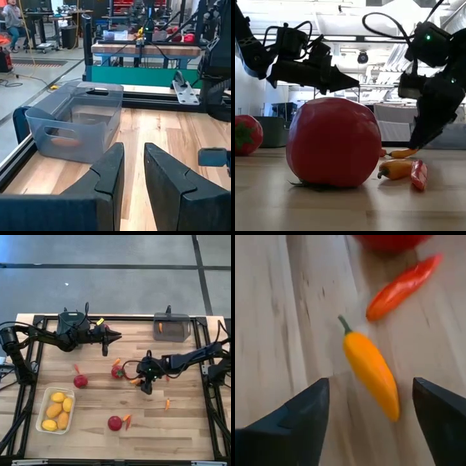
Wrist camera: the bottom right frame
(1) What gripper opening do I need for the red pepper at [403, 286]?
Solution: Approximately 13 mm.
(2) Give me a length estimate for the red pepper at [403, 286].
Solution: Approximately 59 mm.
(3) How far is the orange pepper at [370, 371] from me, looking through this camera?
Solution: Approximately 112 mm.
